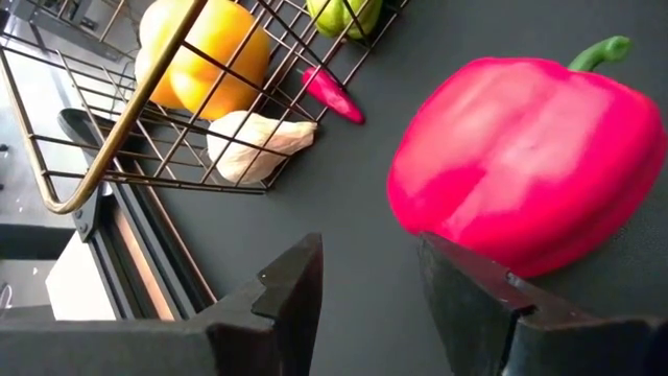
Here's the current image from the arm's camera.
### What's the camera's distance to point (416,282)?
Estimated at 17.6cm.

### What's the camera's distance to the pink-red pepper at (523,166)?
Estimated at 9.7cm.

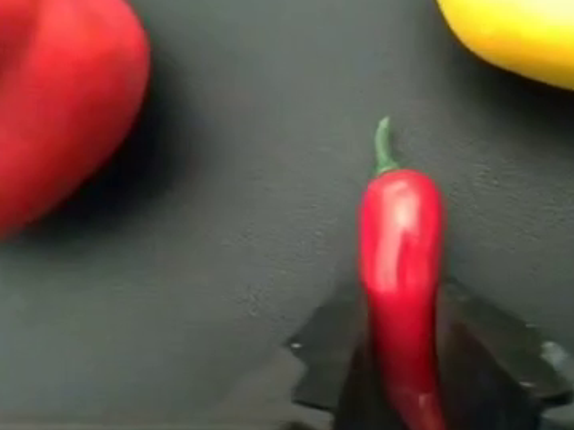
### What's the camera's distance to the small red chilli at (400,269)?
Estimated at 9.4cm.

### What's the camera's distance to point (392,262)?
Estimated at 9.5cm.

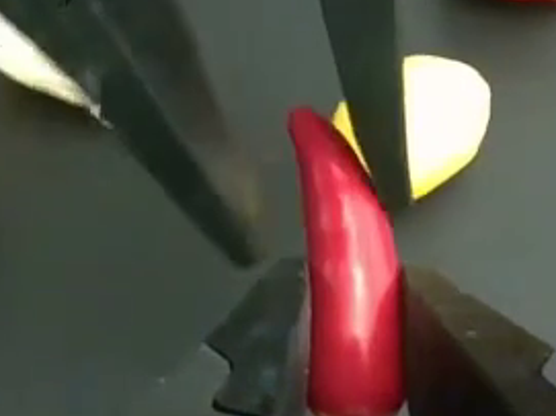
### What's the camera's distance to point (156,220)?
Estimated at 27.3cm.

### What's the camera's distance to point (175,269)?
Estimated at 26.4cm.

